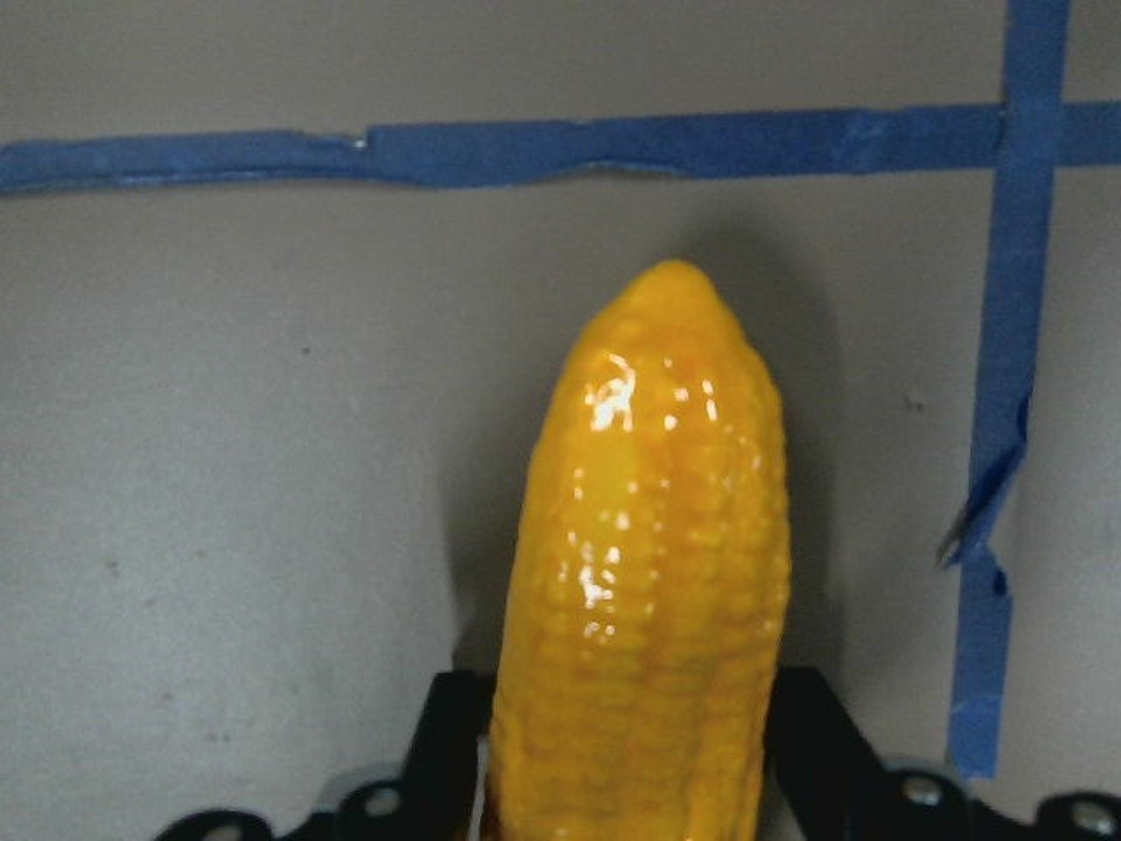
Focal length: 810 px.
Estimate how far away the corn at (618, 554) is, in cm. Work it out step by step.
True size ≈ 3.9 cm
Edge pixels: (516, 540), (791, 578)
Apparent size = √((791 − 516)² + (578 − 540)²) = 278 px
Depth = focal length × true size / apparent size = 810 × 3.9 / 278 = 11.4 cm
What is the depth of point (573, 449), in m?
0.11
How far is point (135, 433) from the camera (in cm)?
13.7
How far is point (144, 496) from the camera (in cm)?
14.0
